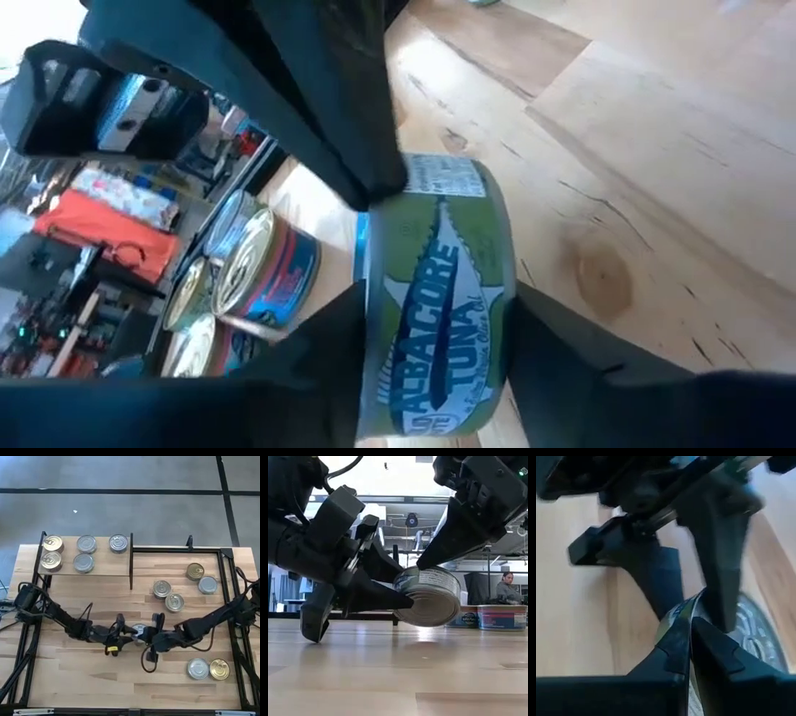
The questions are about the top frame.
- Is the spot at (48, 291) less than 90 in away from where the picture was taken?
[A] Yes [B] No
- B
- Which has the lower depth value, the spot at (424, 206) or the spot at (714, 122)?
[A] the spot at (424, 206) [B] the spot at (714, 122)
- A
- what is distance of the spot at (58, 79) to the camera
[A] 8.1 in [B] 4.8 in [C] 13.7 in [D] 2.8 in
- B
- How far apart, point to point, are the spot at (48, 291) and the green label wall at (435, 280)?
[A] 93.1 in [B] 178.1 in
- B
